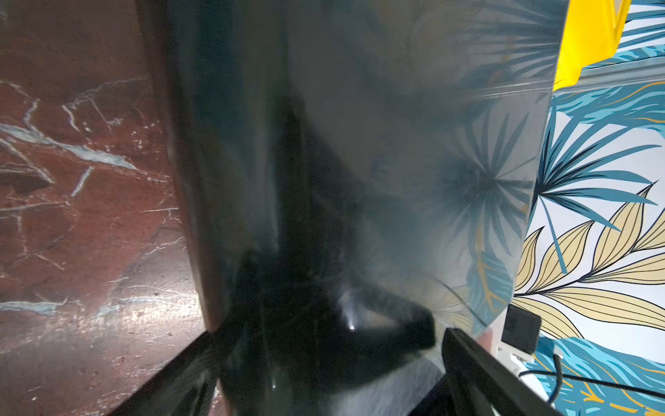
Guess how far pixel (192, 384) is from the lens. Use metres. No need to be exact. Close to 0.08 m.
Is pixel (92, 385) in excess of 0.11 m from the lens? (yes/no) Yes.
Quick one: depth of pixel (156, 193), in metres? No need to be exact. Around 0.18 m.
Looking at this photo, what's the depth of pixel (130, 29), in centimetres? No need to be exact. 16 cm or so.
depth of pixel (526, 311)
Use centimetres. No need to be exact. Estimated at 20 cm.
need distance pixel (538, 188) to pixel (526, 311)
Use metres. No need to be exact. Roughly 0.62 m in a straight line.
